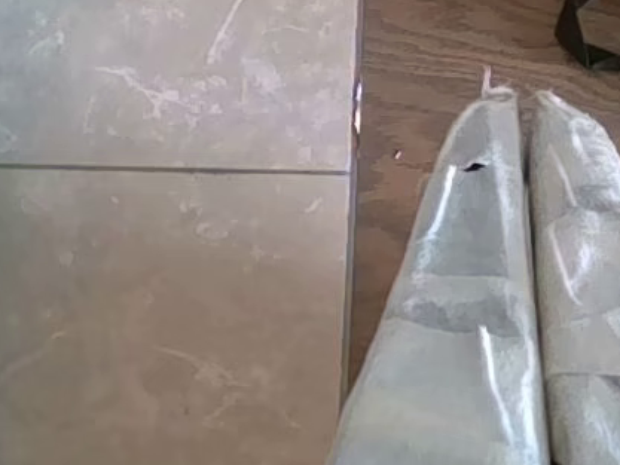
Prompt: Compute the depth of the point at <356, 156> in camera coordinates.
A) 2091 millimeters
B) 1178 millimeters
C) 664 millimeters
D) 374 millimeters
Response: C) 664 millimeters

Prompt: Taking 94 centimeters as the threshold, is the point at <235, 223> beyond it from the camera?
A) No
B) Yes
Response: A) No

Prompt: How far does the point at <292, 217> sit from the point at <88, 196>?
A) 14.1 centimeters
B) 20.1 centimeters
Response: A) 14.1 centimeters

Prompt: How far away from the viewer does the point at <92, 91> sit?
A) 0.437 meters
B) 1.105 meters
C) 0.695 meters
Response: C) 0.695 meters

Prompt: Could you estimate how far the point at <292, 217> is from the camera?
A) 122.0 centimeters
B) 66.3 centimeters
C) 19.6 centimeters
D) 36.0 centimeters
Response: B) 66.3 centimeters

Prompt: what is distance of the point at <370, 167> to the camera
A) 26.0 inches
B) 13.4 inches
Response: A) 26.0 inches

